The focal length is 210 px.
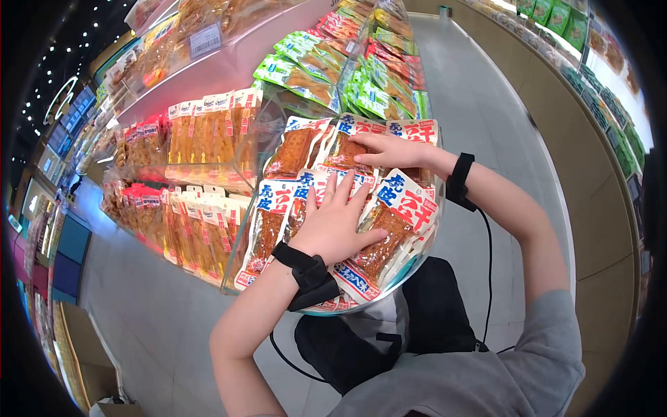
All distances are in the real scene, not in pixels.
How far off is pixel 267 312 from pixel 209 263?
229 millimetres

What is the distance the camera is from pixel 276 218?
12.64 inches

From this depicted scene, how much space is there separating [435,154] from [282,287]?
25.7 cm

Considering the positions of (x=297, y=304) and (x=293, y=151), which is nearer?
(x=297, y=304)

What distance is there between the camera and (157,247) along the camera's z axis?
1.412 feet

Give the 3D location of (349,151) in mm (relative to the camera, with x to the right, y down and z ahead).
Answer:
(28, -86, 351)

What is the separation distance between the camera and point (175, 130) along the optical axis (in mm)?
382

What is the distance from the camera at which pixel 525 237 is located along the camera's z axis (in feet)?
0.602

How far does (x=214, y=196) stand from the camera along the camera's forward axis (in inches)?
14.58

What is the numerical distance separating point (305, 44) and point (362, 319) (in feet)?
2.950

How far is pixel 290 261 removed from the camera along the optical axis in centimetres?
21.5

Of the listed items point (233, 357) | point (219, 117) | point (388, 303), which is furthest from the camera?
point (388, 303)

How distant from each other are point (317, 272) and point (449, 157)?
0.229 metres

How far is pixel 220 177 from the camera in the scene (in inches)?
14.02

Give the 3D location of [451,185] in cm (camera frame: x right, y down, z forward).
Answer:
(16.7, -2.4, 26.7)

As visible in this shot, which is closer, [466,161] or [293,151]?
[466,161]

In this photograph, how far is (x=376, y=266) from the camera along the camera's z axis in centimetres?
27.2

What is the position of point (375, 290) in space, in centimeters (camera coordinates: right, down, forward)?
(5.7, 12.1, 27.1)

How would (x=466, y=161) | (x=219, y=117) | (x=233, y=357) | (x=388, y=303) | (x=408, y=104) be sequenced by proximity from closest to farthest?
1. (x=233, y=357)
2. (x=466, y=161)
3. (x=219, y=117)
4. (x=408, y=104)
5. (x=388, y=303)

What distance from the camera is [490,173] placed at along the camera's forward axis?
0.217 m

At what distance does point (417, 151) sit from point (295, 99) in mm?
287

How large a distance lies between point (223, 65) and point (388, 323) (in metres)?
0.924
